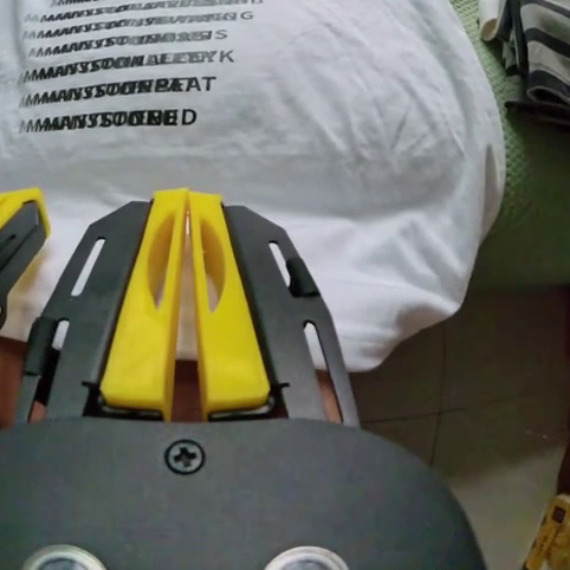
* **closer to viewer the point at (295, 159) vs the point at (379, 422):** The point at (295, 159).
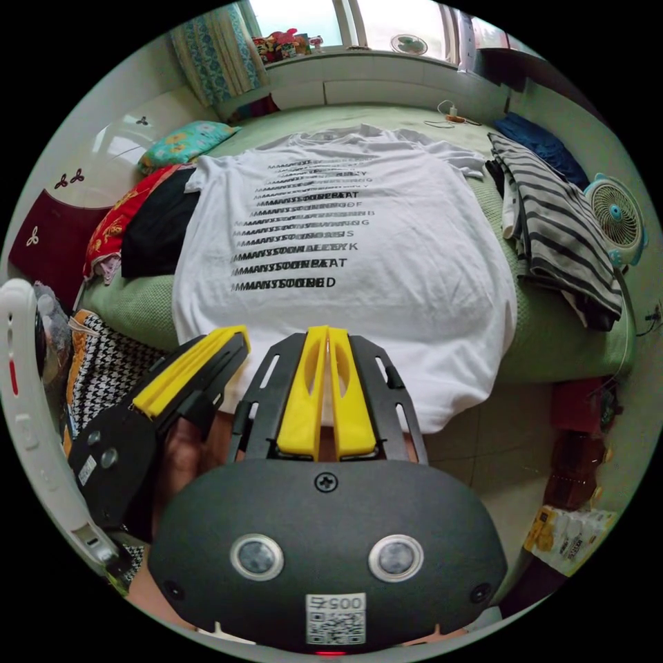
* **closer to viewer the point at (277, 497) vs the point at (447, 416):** The point at (277, 497).
